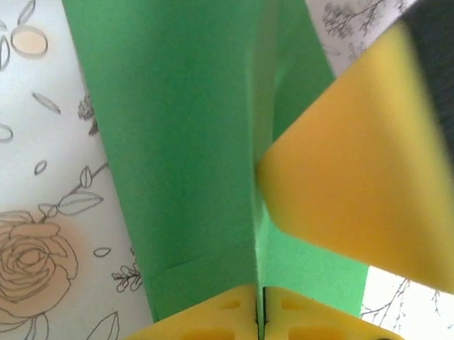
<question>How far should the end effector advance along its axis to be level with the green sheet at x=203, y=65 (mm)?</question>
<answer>62</answer>
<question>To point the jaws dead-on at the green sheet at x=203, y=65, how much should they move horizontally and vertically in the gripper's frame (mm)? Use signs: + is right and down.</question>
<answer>-20, -52</answer>
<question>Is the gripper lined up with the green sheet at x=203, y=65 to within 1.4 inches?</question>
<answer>Nope</answer>
